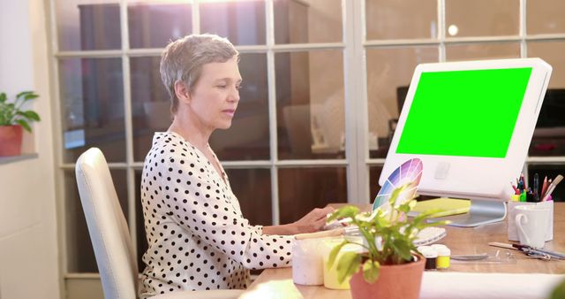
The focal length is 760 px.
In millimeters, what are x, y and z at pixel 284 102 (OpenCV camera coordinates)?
(10, -207, 3328)

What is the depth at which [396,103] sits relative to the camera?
3.28 meters

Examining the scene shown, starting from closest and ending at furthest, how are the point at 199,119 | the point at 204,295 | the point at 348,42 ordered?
the point at 204,295 → the point at 199,119 → the point at 348,42

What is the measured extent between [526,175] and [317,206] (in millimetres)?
906

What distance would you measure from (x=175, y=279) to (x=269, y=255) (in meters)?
0.30

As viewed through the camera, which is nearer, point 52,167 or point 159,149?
point 159,149

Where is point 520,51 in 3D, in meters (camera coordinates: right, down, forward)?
(0.99, -0.41, 3.16)

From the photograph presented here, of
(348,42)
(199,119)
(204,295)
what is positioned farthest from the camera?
(348,42)

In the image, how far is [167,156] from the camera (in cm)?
189

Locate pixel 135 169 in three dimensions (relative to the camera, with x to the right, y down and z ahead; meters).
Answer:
(-0.67, 0.09, 3.46)

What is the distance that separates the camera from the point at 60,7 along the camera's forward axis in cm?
346

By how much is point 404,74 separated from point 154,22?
1132 mm

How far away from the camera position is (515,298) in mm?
1230

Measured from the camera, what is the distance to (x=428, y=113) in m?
2.30

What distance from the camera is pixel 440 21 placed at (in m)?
3.20

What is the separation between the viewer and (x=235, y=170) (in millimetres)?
3424

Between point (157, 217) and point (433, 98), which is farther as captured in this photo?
point (433, 98)

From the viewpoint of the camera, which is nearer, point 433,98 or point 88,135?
point 433,98

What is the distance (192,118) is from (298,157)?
1324 mm

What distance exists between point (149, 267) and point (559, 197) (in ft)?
6.54

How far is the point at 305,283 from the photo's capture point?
5.08 feet

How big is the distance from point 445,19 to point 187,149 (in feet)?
5.47

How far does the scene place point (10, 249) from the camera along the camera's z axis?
3125 millimetres
